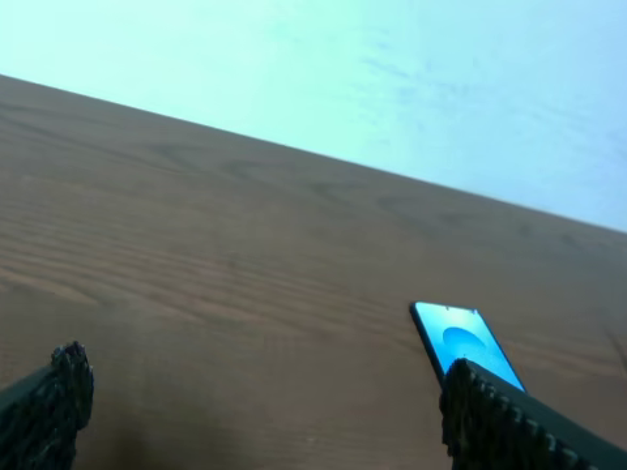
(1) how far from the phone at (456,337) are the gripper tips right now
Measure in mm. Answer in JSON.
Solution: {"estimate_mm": 328}
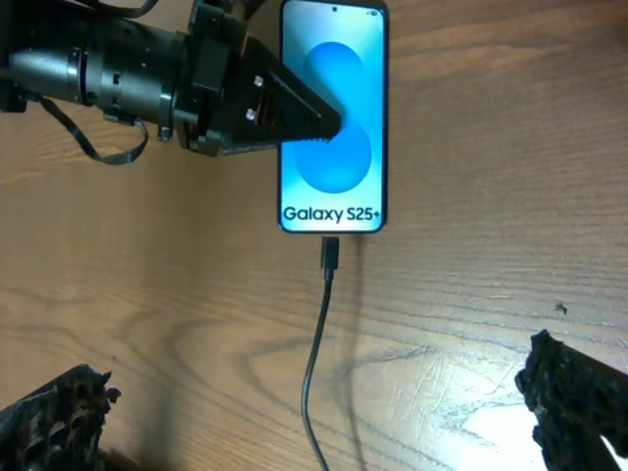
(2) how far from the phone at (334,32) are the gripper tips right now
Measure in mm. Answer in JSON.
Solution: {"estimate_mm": 263}
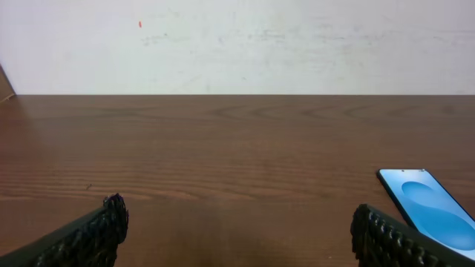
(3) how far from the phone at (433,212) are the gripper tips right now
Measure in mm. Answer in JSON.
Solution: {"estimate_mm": 315}
